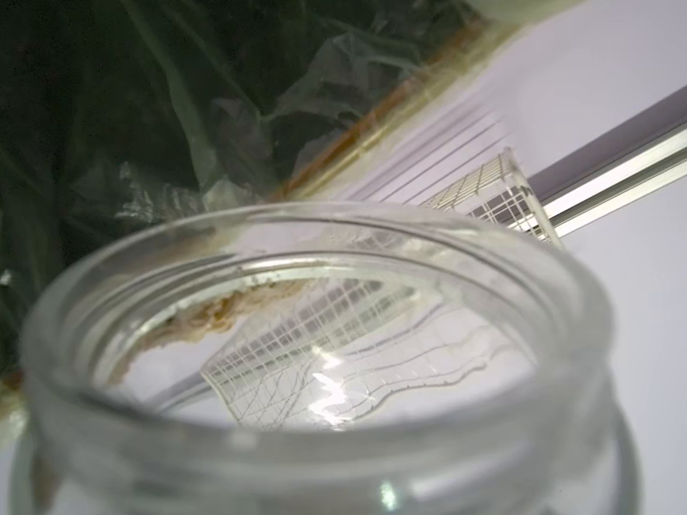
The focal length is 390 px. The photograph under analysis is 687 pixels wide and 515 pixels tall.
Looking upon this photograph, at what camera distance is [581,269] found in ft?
1.068

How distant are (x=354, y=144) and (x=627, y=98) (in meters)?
0.304

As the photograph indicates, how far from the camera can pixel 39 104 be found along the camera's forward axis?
0.351 ft

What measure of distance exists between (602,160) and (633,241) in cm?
6.5

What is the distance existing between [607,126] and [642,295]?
129 mm

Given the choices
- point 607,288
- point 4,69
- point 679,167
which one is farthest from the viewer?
point 607,288

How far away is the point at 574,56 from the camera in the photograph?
1.070 feet

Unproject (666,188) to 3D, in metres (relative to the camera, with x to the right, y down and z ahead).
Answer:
(0.238, -0.047, 0.308)

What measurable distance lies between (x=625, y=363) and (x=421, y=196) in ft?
0.727

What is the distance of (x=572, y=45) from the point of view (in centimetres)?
32.6

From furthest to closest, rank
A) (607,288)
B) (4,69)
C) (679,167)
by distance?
(607,288), (679,167), (4,69)

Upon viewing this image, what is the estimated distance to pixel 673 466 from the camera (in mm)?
361

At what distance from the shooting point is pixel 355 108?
0.109 m

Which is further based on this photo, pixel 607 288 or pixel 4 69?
pixel 607 288

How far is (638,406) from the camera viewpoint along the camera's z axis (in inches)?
13.96

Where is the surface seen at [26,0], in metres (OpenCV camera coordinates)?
(-0.084, -0.063, 0.102)

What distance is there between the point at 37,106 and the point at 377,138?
0.310 ft

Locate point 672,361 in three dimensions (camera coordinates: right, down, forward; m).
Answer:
(0.272, 0.082, 0.338)

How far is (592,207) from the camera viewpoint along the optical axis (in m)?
0.317

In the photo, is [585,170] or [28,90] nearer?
[28,90]

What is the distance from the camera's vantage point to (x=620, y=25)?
1.027 ft

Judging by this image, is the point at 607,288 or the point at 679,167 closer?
the point at 679,167

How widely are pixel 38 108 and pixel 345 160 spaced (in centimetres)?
8.6
